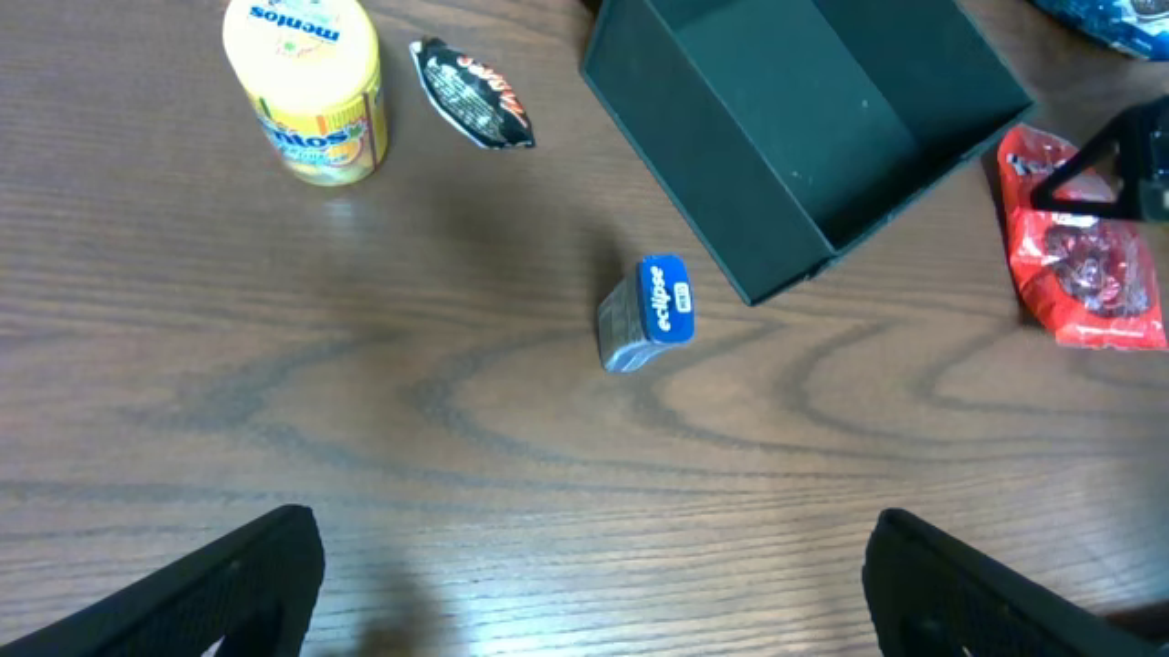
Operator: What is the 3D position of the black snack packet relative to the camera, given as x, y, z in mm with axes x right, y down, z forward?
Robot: (-66, -131, 323)
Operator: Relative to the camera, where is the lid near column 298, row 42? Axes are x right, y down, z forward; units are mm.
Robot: (-111, -110, 226)
